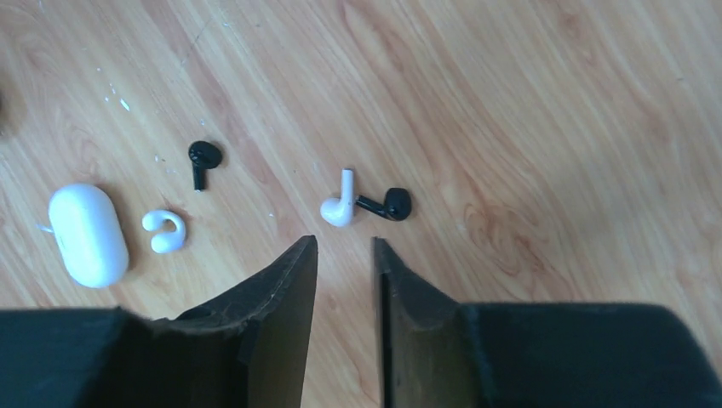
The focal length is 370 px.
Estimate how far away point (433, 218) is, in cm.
20.1
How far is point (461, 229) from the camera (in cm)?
19.9
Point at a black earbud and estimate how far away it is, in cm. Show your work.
Pixel: (203, 153)
Endpoints: (192, 167), (221, 162)
Size in pixels = sqrt((221 - 192)^2 + (167 - 162)^2) = 29 px
Real size ≈ 1.7 cm
Depth = focal length * real size / size in pixels = 370 * 1.7 / 29 = 21.7 cm
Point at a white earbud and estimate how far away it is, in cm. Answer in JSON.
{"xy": [166, 241], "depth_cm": 22.3}
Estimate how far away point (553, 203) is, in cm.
18.8
